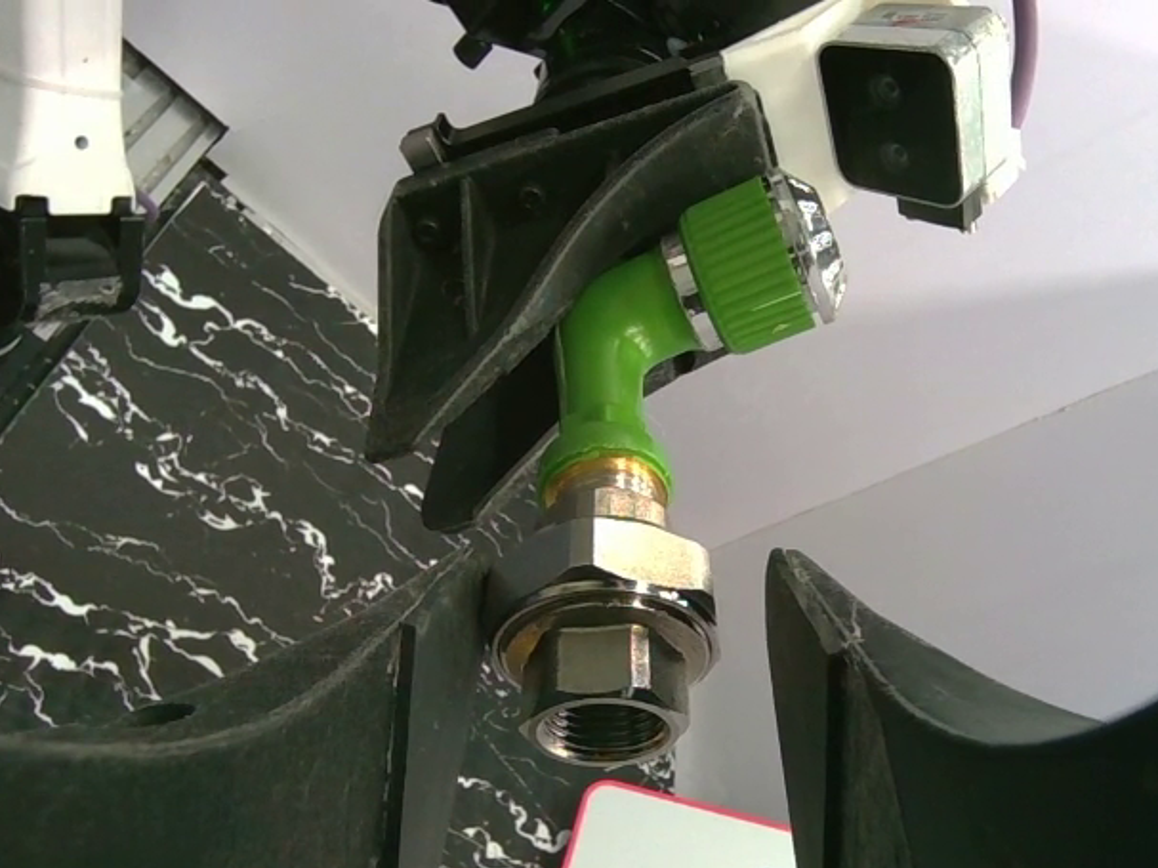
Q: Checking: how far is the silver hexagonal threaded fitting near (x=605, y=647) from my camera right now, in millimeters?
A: ~128 mm.
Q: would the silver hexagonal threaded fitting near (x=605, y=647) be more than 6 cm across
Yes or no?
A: No.
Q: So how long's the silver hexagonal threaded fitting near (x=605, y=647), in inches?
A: ~2.1 in.
